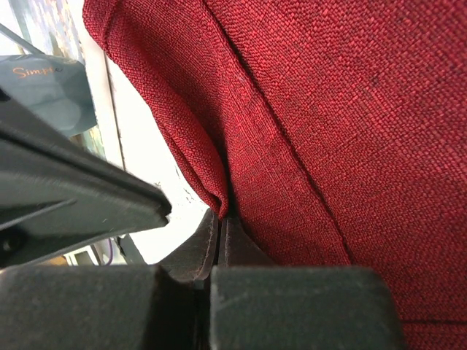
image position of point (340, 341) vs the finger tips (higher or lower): lower
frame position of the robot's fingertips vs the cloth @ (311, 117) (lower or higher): lower
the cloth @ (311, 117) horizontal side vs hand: right
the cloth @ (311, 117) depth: 9 cm
